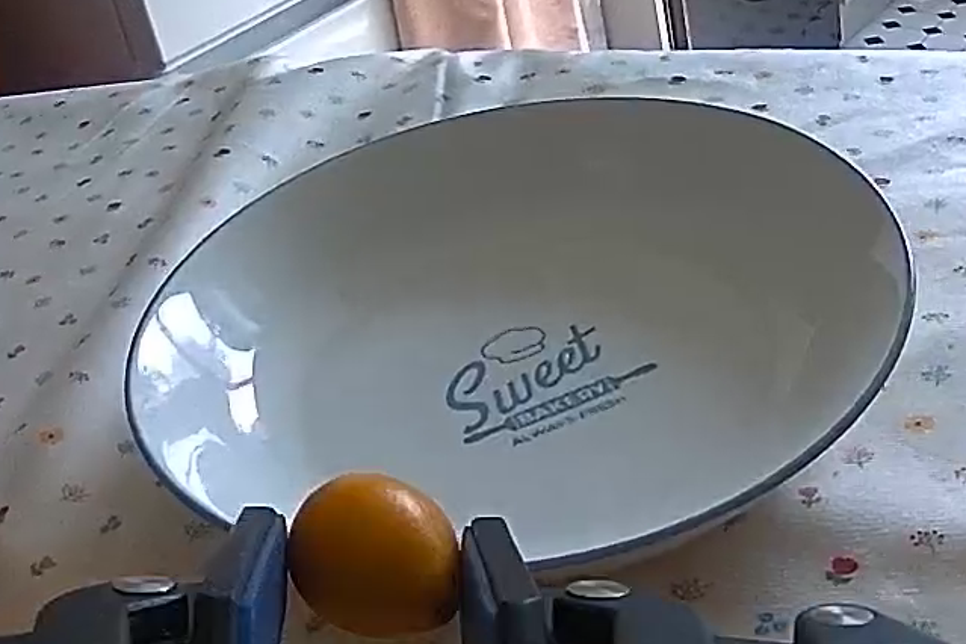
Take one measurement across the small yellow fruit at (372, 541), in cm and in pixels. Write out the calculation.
True span ≈ 2.0 cm
Opposite edges: (372, 473), (372, 637)
Span in the image = 637 − 473 = 164 px
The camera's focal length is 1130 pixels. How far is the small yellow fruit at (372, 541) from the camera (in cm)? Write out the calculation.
Depth = focal length × true span / span in the image = 1130 × 2.0 / 164 = 13.8 cm
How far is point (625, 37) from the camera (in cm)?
165.4
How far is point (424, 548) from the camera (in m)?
0.130
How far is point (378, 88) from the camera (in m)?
0.533
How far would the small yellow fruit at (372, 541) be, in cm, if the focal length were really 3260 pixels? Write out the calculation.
Depth = focal length × true span / span in the image = 3260 × 2.0 / 164 = 39.8 cm
